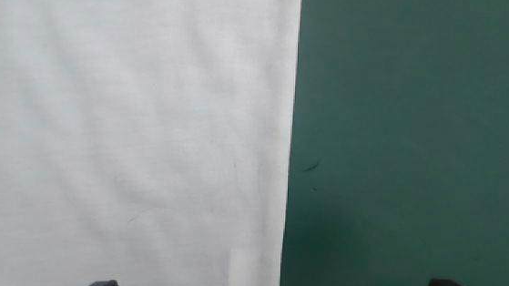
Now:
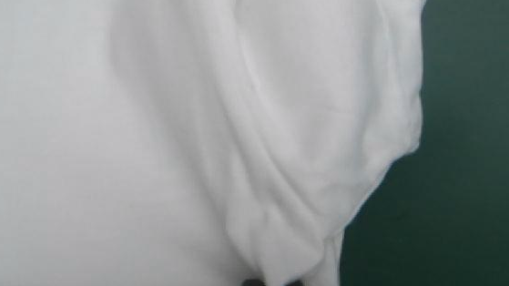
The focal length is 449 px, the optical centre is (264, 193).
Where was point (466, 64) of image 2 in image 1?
[361, 35]
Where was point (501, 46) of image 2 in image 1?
[385, 23]
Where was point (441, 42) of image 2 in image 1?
[341, 17]
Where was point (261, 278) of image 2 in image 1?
moved
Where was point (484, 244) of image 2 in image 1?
[386, 187]
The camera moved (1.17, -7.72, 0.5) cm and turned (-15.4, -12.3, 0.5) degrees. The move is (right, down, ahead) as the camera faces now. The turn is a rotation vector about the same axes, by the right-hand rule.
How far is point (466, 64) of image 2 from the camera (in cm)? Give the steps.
Match in image 1: (361, 35)
Lens distortion: small
Corrected for the turn = (361, 35) rotated by (15.4, 12.3, -0.5) degrees = (492, -142)
Disparity in y = -142 - 64 = -206 px
Pixels from centre = -142 - 193 = -335 px
Depth = (focal length * move down - pixels from centre * move ahead) / disparity = (449 * (-7.72) - (-335) * 0.5) / (-206) = (-3466.28 - (-167.5)) / (-206) = -3298.78 / (-206) = 16.0 cm
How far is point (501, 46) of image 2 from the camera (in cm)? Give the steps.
Match in image 1: (385, 23)
Lens distortion: small
Corrected for the turn = (385, 23) rotated by (15.4, 12.3, -0.5) degrees = (526, -164)
Disparity in y = -164 - 46 = -210 px
Pixels from centre = -164 - 193 = -357 px
Depth = (focal length * move down - pixels from centre * move ahead) / disparity = (449 * (-7.72) - (-357) * 0.5) / (-210) = (-3466.28 - (-178.5)) / (-210) = -3287.78 / (-210) = 15.7 cm
